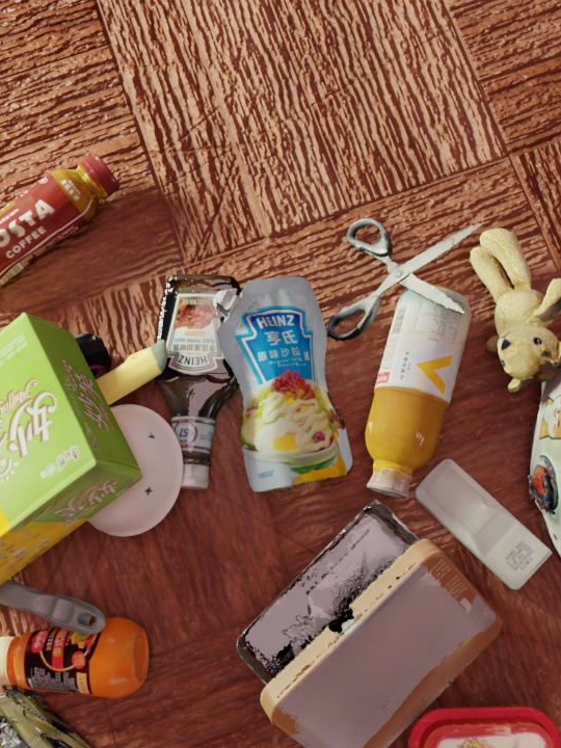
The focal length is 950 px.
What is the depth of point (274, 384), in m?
0.835
